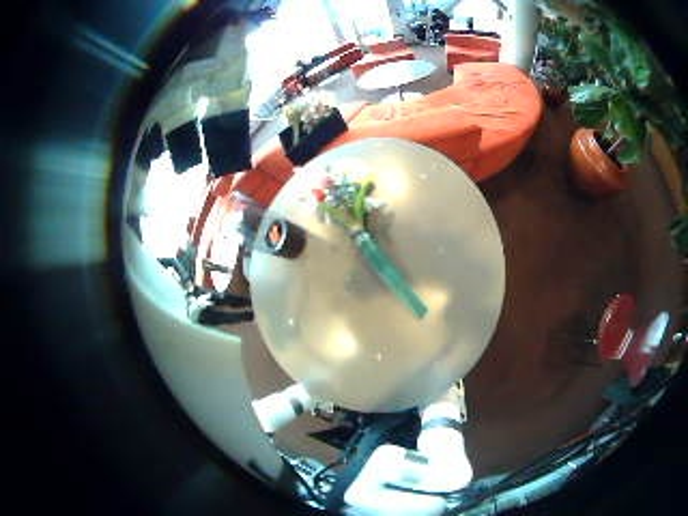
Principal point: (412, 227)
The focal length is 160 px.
Operator: What depth does the camera see point x=319, y=293 at?
A) 75.4cm
B) 40.9cm
Robot: B
Operator: For my depth test, please say which of point x=482, y=112 and point x=379, y=297 is the farther object.
A) point x=379, y=297
B) point x=482, y=112
Robot: B
Operator: How far is point x=508, y=155 from me, looking through this camera?
A) 239.6cm
B) 526.9cm
C) 108.9cm
Robot: C
Operator: Figure out whether point x=551, y=145 or point x=379, y=95 is nearer the camera.
A) point x=551, y=145
B) point x=379, y=95
Robot: A
Operator: Estimate the true distance between point x=508, y=155 and point x=379, y=297.
A) 132.2cm
B) 65.1cm
Robot: A
